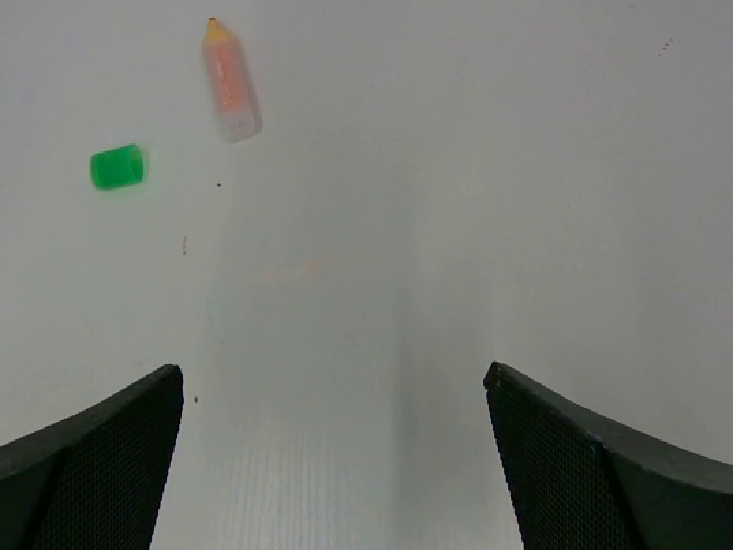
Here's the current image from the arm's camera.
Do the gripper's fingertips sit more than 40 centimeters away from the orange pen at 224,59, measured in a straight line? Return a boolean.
False
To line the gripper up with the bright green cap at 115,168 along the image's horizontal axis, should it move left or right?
Left.
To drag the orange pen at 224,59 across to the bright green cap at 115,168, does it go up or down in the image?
Down.
